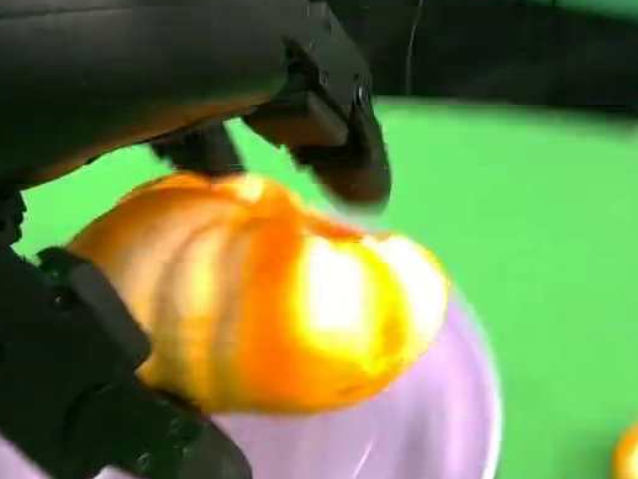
Input: Checking: how far is pixel (470, 206) from my camera right now in millimetres?
Output: approximately 334 mm
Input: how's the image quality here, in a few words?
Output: blurry, with blown-out highlights
Input: Which is the closer of the two, pixel (251, 459) or pixel (611, 362)?
Output: pixel (251, 459)
Input: Work out how far the plate located at (415, 447) is from pixel (553, 221). Answer in millimetres.
Output: approximately 204 mm
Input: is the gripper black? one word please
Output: yes
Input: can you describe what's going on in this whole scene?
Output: a dark robotic hand with several fingers is around a puffy orange and yellow object with darker stripes, above a pale purple round dish. the dish sits on a bright green surface, and part of another orange thing shows at the right edge. the background at the top is mostly dark.
Input: The plate located at (415, 447) is how far from the camera in millimetres?
Output: approximately 191 mm
